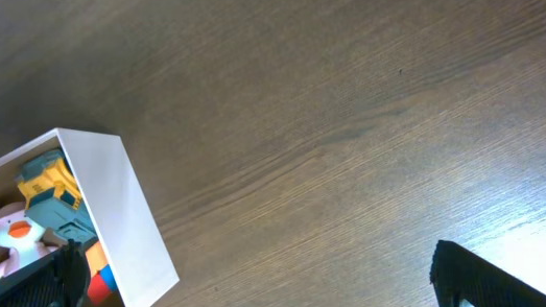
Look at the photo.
> L/R offset to the duck from the tips?
left: 10.4 inches
> How far ahead along the tool axis is the duck from the TCP?
approx. 8.7 inches
